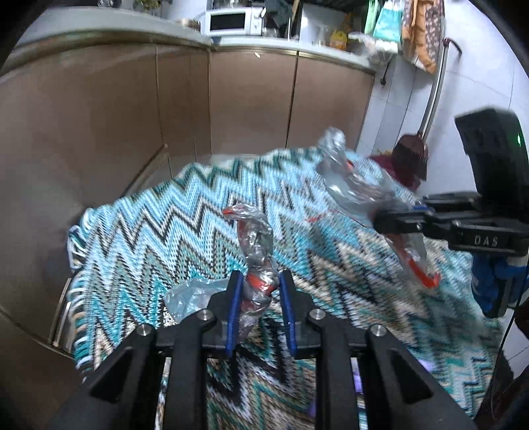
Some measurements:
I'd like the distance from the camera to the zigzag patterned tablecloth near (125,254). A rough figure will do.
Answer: 20cm
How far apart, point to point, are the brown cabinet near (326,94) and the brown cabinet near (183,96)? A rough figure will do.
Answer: 75cm
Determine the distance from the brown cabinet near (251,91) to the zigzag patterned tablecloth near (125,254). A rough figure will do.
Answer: 102cm
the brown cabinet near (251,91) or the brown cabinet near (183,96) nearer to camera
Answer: the brown cabinet near (183,96)
